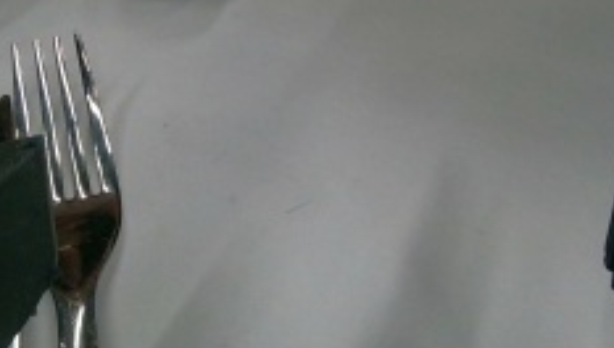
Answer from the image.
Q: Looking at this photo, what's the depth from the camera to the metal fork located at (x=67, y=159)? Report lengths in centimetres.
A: 14.5 centimetres
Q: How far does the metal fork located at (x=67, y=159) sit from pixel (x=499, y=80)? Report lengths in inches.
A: 5.2 inches
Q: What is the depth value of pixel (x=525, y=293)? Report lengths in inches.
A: 5.7 inches
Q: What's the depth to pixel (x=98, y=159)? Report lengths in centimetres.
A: 14.7 centimetres
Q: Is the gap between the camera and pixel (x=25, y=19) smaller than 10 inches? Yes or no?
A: yes
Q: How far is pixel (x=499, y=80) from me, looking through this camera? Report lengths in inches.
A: 7.3 inches
